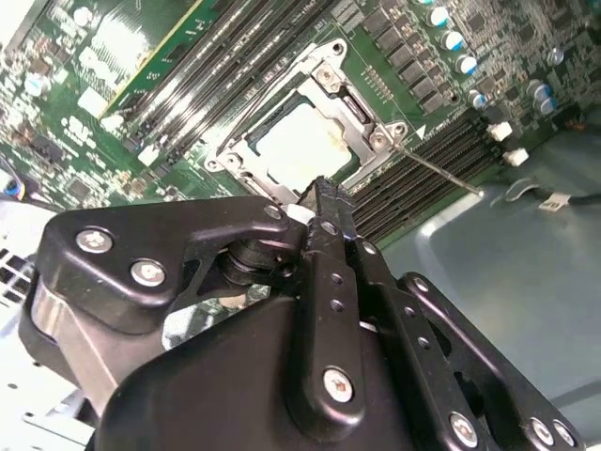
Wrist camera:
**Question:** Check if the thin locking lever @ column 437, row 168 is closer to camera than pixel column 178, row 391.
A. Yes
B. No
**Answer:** B.

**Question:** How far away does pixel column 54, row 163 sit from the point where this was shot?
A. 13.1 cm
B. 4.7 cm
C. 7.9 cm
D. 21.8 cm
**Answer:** D.

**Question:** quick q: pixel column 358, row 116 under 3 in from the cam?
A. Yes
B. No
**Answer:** B.

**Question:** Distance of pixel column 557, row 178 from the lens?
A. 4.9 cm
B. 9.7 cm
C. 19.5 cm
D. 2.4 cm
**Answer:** C.

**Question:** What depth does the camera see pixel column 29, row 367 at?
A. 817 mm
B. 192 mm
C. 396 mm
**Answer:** B.

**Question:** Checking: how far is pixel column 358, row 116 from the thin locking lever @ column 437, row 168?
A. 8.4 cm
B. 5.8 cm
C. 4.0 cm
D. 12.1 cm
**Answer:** B.

